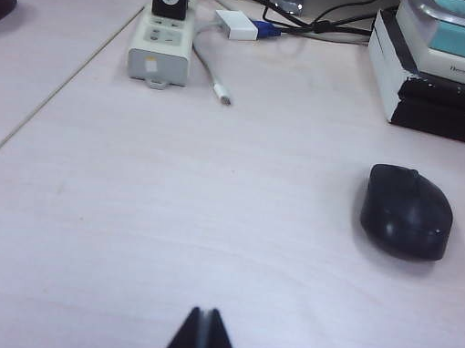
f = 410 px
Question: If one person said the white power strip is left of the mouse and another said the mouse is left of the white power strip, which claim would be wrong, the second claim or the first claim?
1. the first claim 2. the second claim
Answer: 2. the second claim

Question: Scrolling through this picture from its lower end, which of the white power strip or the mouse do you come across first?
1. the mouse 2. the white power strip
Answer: 1. the mouse

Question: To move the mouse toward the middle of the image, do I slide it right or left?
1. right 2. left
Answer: 2. left

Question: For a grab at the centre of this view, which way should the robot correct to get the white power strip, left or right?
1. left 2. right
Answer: 1. left

